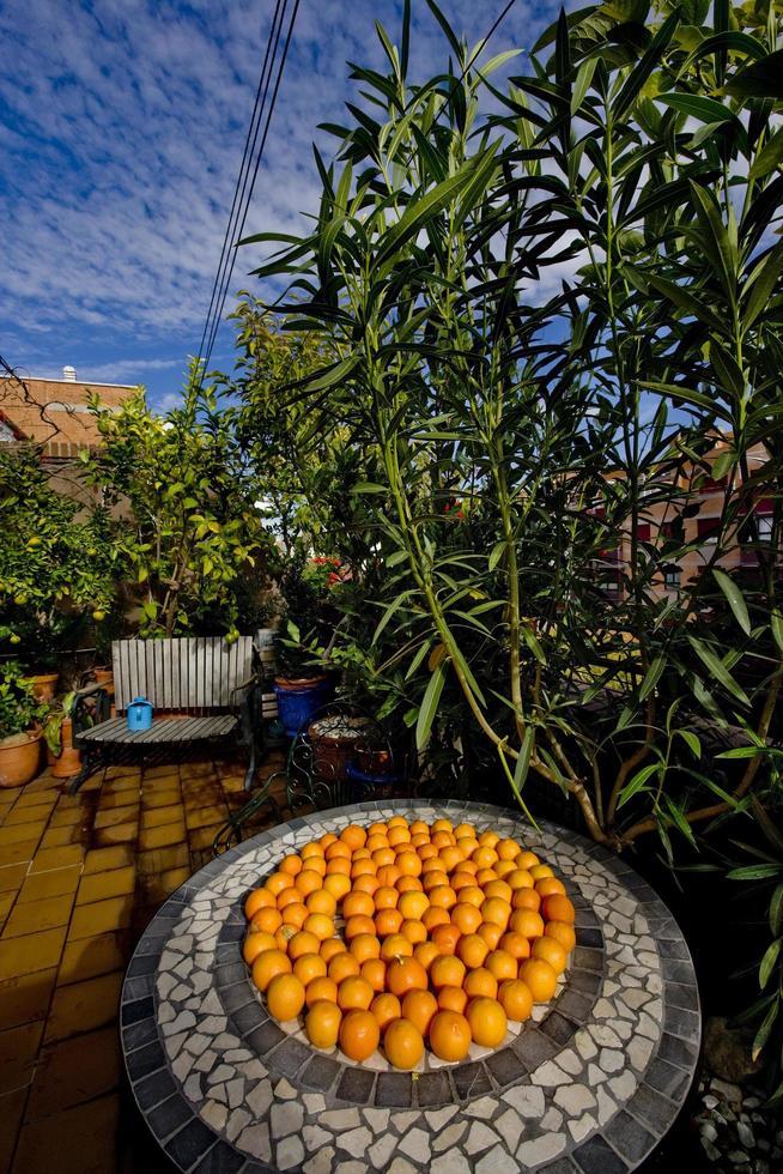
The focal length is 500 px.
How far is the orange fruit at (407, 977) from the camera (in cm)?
82.8
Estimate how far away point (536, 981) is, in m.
0.801
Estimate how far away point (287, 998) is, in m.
0.782
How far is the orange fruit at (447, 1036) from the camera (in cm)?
71.6
